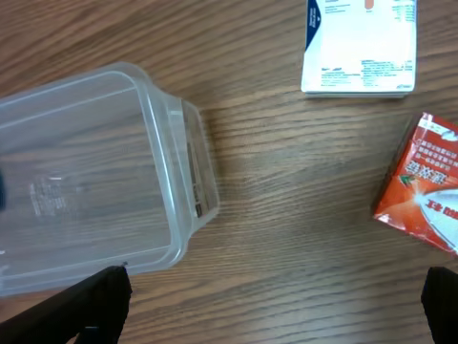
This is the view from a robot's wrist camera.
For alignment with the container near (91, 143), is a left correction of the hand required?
yep
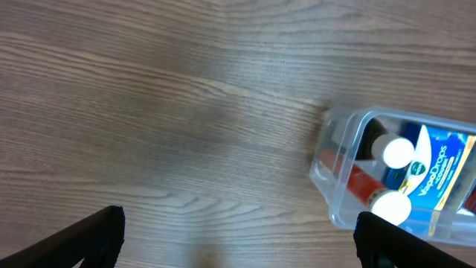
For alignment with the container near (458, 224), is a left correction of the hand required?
nope
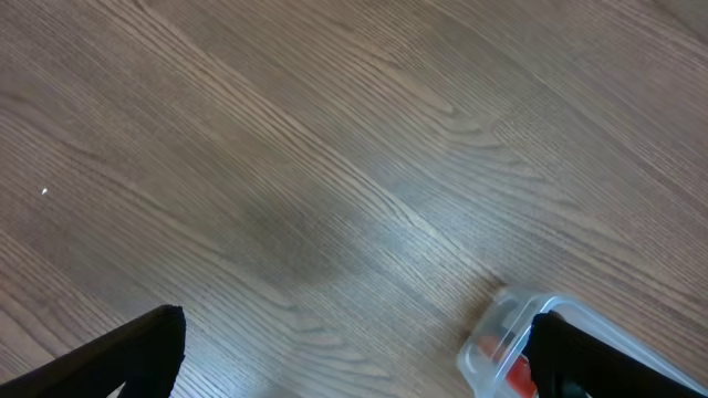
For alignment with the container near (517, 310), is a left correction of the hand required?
nope
